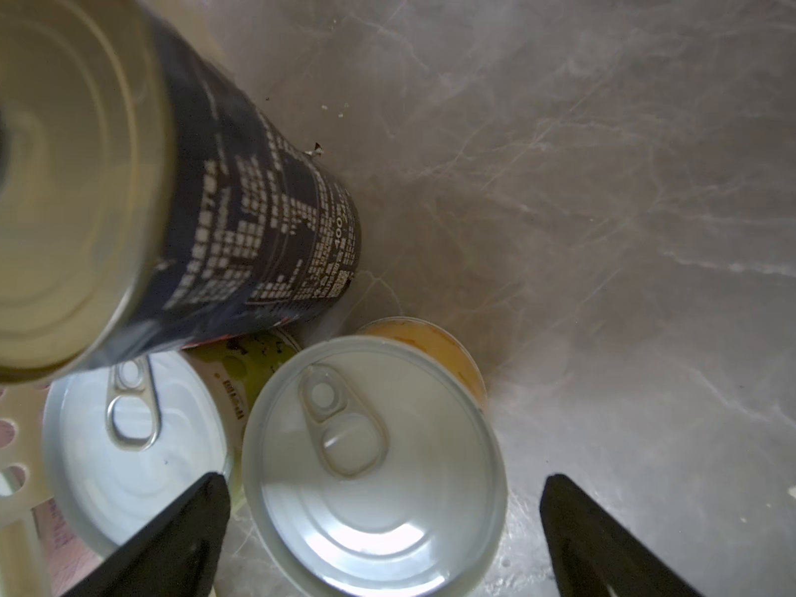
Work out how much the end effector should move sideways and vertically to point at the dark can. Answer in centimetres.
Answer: Left: 4.3 centimeters; up: 7.5 centimeters.
